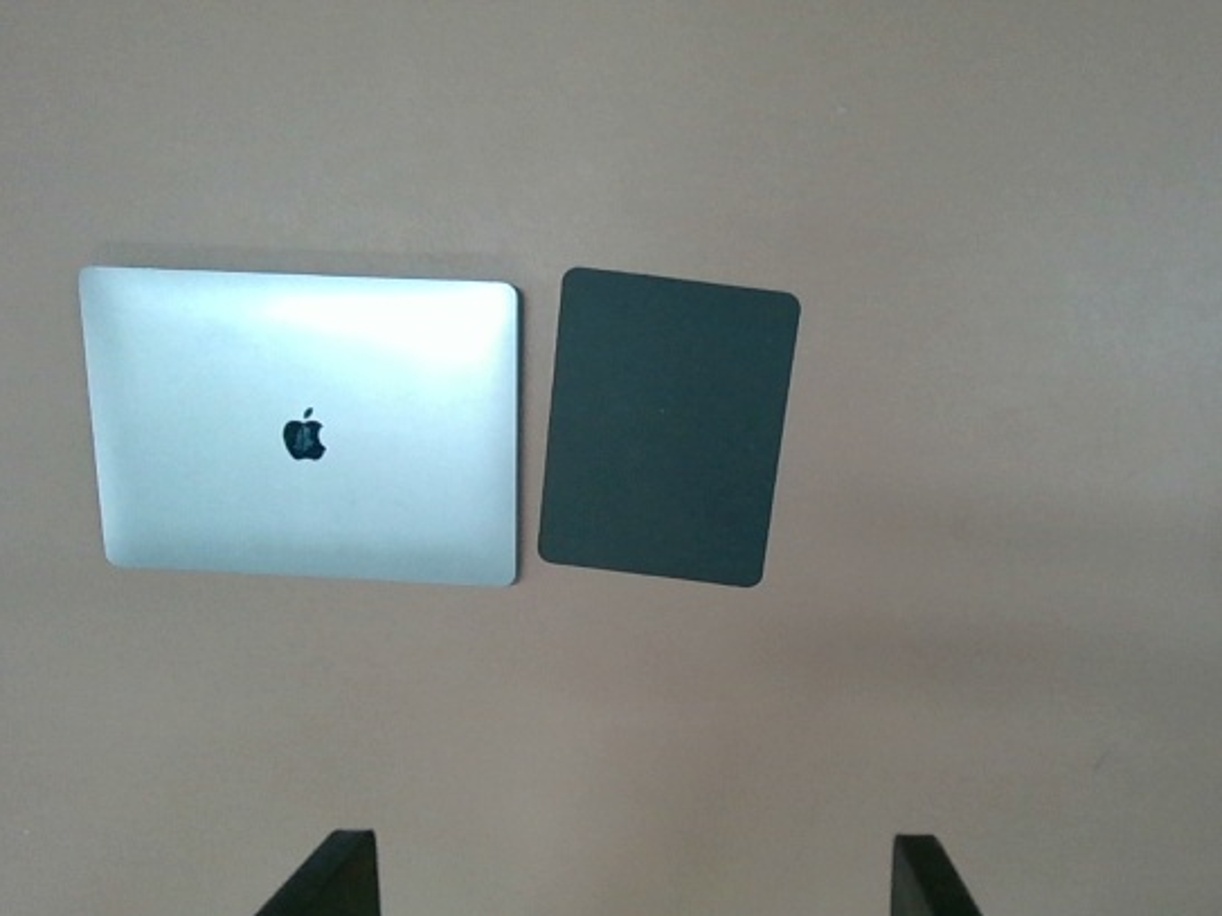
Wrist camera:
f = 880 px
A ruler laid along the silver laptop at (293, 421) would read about 301 mm.
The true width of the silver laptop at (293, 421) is 209 mm.
